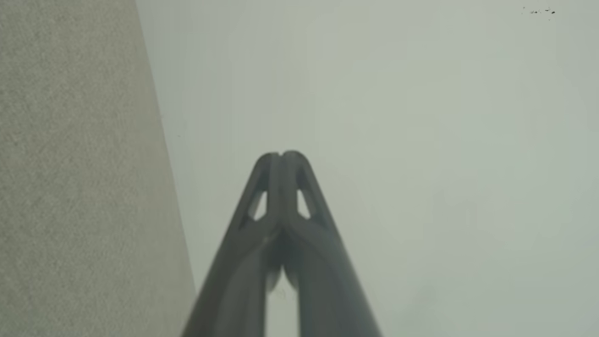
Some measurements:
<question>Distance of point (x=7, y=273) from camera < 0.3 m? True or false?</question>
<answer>true</answer>
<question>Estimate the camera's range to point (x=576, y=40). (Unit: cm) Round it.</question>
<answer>approx. 58 cm</answer>
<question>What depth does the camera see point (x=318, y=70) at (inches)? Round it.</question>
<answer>approx. 24 in</answer>
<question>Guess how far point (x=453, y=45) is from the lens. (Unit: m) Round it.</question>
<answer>approx. 0.59 m</answer>
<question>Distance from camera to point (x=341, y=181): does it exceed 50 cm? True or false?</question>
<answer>true</answer>
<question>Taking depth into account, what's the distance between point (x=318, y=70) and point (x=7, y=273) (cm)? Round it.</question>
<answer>approx. 50 cm</answer>
